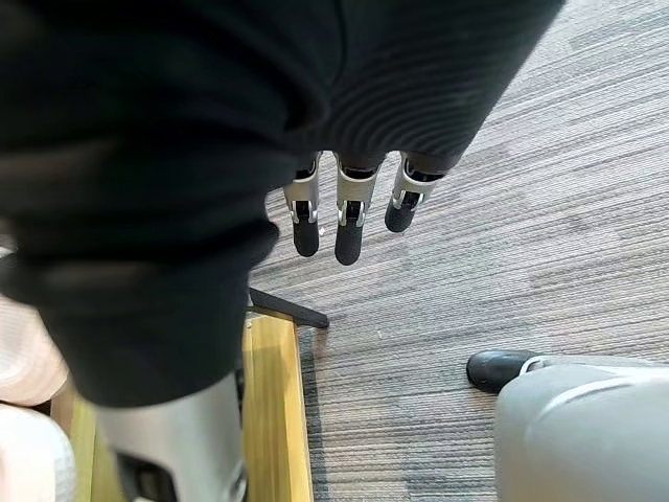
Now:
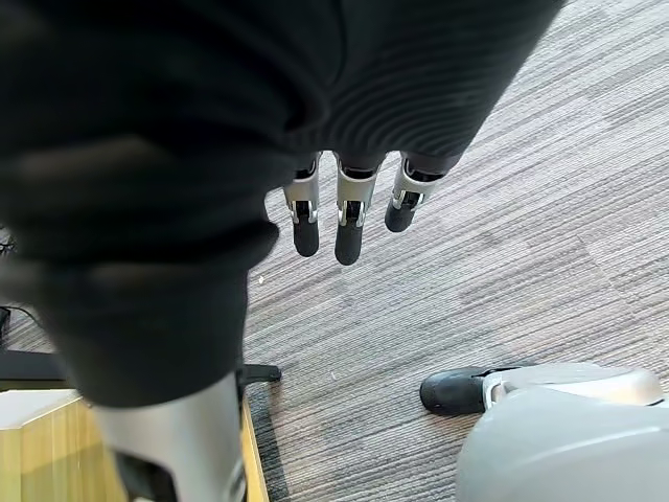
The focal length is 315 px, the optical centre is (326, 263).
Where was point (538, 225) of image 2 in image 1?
[636, 217]
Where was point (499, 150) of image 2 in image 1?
[608, 127]
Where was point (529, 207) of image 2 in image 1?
[629, 196]
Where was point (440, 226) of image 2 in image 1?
[523, 202]
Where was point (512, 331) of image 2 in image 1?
[581, 323]
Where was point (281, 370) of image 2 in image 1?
[329, 320]
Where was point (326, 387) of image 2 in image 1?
[371, 343]
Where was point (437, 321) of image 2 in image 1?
[499, 300]
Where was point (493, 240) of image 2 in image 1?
[581, 225]
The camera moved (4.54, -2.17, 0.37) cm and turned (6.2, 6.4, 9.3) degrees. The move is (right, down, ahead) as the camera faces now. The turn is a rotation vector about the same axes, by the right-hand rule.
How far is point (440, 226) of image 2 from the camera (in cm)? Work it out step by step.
Same point in image 1: (523, 202)
Lens distortion: small
Without the rotation = (523, 202) rotated by (-6.2, -6.4, -9.3) degrees = (465, 213)
Shift in x = 465 - 440 = 25 px
Pixels from centre = 465 - 326 = 139 px
Depth = (focal length * move right - pixels from centre * move ahead) / shift = (315 * 4.54 - 139 * 0.37) / 25 = (1430.1 - 51.43) / 25 = 1378.67 / 25 = 55.1 cm
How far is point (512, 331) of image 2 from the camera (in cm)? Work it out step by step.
Same point in image 1: (581, 323)
Lens distortion: small
Without the rotation = (581, 323) rotated by (-6.2, -6.4, -9.3) degrees = (540, 316)
Shift in x = 540 - 512 = 28 px
Pixels from centre = 540 - 326 = 214 px
Depth = (focal length * move right - pixels from centre * move ahead) / shift = (315 * 4.54 - 214 * 0.37) / 28 = (1430.1 - 79.18) / 28 = 1350.92 / 28 = 48.2 cm
